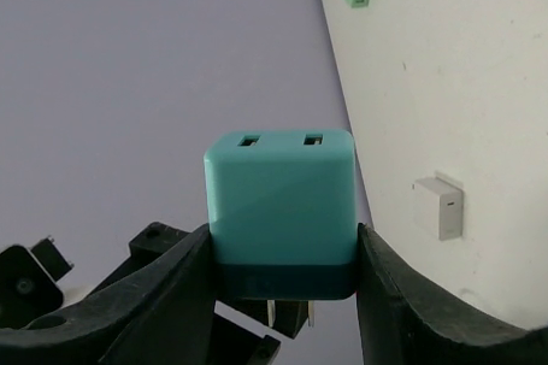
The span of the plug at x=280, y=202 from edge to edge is 0.039m.
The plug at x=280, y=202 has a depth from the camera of 0.124m.
